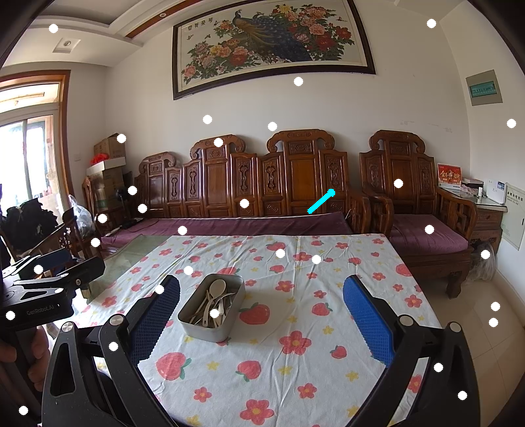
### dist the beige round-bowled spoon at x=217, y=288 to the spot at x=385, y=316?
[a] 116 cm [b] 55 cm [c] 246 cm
b

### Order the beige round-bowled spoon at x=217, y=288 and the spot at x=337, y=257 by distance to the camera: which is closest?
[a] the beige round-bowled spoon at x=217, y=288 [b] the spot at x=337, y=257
a

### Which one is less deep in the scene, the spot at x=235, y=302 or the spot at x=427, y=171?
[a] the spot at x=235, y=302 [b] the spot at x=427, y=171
a

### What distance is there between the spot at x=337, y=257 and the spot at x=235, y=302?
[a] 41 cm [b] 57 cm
a

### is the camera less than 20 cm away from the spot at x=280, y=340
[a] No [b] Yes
a

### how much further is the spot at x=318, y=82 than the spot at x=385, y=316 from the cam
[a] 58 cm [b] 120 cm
b

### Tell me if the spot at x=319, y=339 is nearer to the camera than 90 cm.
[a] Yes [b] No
a

